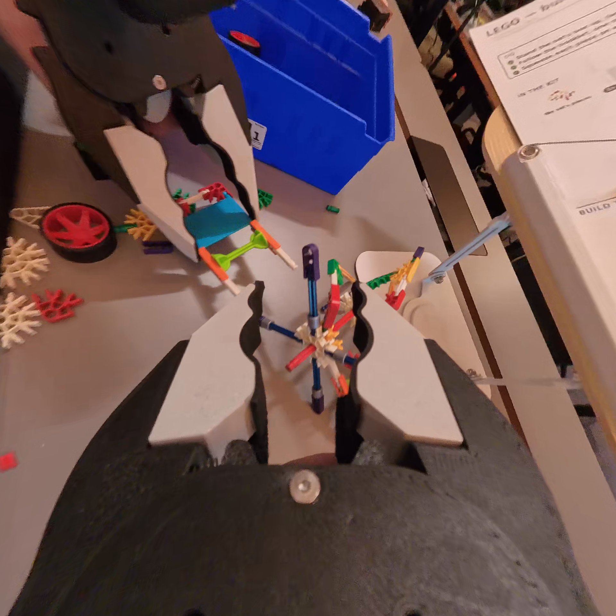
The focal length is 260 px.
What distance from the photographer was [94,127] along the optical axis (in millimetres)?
137

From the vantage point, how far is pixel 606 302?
156 mm

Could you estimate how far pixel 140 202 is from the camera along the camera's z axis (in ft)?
0.551

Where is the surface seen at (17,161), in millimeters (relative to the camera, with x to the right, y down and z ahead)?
(-235, -118, 209)

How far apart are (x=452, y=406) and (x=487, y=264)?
48.9cm

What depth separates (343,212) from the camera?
34.9 cm

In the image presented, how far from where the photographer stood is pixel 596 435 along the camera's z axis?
6.412ft

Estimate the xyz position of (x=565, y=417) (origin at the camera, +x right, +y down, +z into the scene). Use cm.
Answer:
(40.4, 17.2, 40.5)

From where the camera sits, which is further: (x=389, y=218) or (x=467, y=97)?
(x=467, y=97)

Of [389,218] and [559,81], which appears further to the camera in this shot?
[389,218]

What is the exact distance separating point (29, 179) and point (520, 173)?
1.260 ft

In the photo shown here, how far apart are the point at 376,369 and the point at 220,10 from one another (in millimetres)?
484

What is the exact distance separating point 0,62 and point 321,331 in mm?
344

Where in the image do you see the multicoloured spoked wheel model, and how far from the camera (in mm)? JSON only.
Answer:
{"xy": [316, 336], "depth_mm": 193}

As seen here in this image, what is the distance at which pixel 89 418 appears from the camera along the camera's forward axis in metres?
0.177

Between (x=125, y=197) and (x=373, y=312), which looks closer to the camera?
(x=373, y=312)

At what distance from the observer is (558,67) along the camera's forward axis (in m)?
0.212

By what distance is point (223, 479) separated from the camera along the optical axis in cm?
5.0
